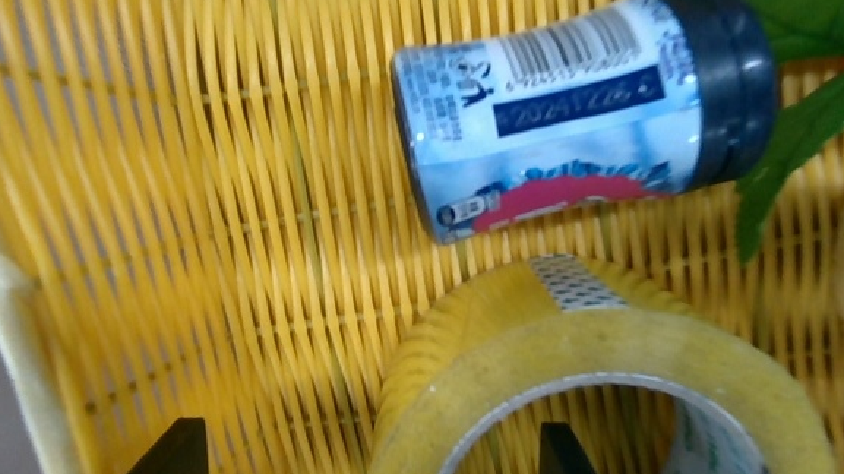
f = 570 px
Looking at this picture, how long is the bottle at x=641, y=98? Measure in cm. Use a full sentence.
The longest side of the bottle at x=641, y=98 is approximately 8 cm.

